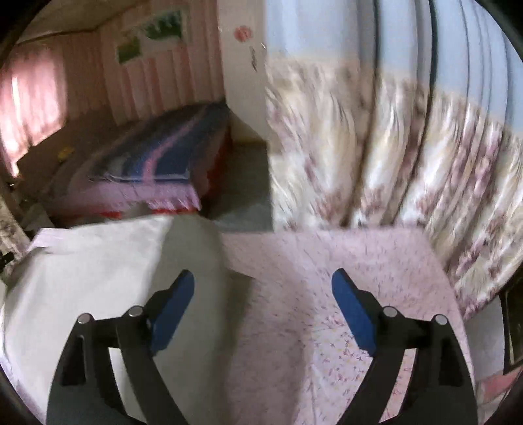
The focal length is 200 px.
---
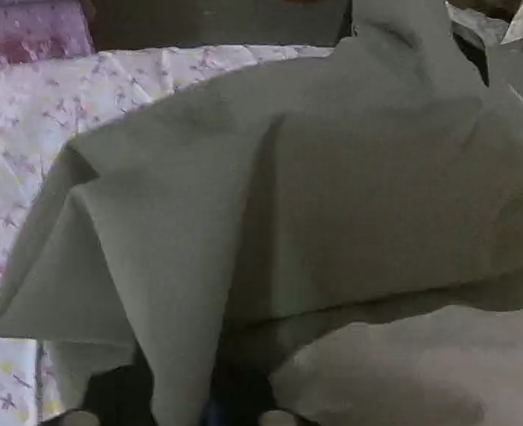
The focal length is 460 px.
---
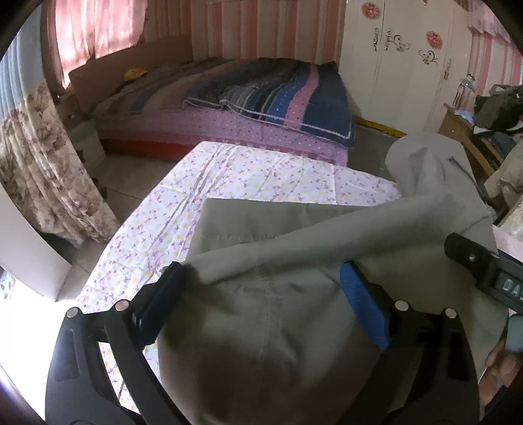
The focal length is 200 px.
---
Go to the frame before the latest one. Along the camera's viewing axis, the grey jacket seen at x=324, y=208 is 12.9 cm out.
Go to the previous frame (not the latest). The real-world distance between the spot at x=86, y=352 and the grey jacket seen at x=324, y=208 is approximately 7.6 cm.
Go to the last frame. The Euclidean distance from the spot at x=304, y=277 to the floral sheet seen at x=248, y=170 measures 14.4 cm.
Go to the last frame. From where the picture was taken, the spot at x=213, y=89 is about 108.8 cm away.
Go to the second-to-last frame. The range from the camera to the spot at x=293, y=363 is 12.4 cm.
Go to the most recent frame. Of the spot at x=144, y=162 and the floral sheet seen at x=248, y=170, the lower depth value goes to the floral sheet seen at x=248, y=170.
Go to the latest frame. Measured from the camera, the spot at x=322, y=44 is 198.6 cm away.
